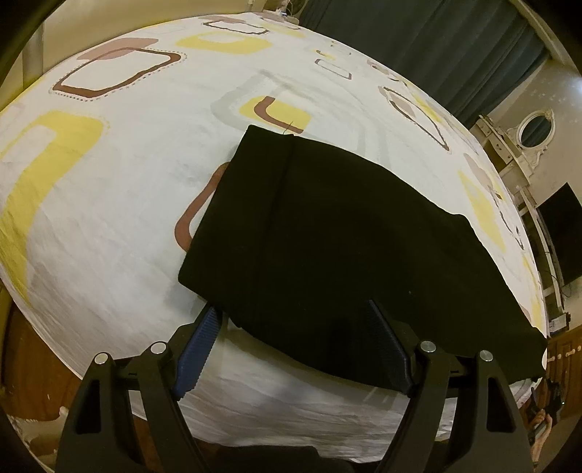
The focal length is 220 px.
<question>depth of the patterned bed sheet at (x=109, y=200)
Reply in plain English.</question>
<answer>Estimated at 12.5 cm.</answer>
<question>How far away from the viewer does pixel (x=111, y=161) sit? Reply in plain English.</question>
<answer>Around 13.8 cm.</answer>
<question>how far between the patterned bed sheet at (x=109, y=200) and pixel (x=310, y=118)
Reply in plain English.</question>
<answer>Around 25.4 cm, point to point.</answer>
<question>Pixel (x=337, y=361): how much farther than pixel (x=216, y=396)? Reply in plain English.</question>
<answer>Pixel (x=337, y=361) sits 2.4 cm further back.</answer>
<question>Could you estimate how far pixel (x=134, y=203) is from the camera? Reply in plain English.</question>
<answer>Depth: 13.3 cm.</answer>
<question>Say the depth of pixel (x=162, y=115). Reply in plain English.</question>
<answer>Roughly 18.2 cm from the viewpoint.</answer>
